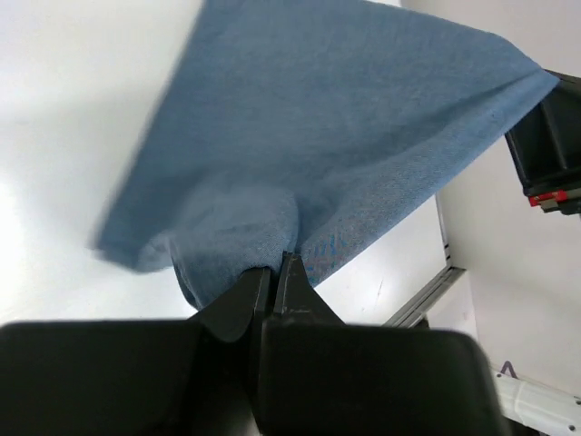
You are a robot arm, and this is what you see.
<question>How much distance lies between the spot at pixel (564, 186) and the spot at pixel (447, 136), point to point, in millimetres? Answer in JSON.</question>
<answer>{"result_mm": 94}</answer>
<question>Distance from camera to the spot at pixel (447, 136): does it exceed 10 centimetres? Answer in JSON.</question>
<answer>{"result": true}</answer>
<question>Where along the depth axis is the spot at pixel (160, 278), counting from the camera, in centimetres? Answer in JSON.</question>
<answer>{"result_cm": 40.4}</answer>
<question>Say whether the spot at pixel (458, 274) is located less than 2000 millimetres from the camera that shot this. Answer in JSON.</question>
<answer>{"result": true}</answer>
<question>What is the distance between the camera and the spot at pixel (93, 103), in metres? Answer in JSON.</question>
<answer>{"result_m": 0.353}</answer>
